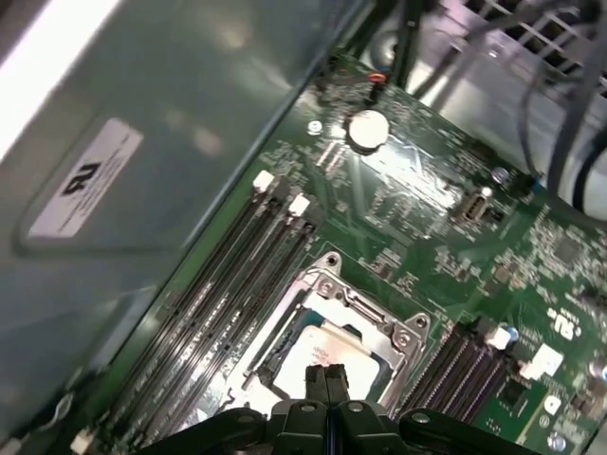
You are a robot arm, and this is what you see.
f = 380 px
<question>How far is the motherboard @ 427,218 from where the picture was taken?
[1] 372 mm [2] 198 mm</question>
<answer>2</answer>
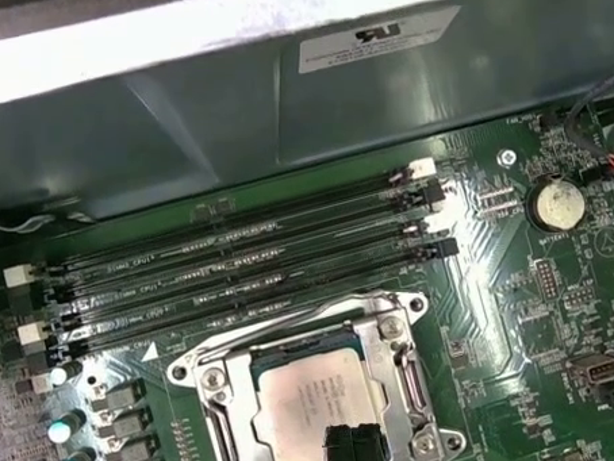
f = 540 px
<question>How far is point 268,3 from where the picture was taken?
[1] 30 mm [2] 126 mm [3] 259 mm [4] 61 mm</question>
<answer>4</answer>
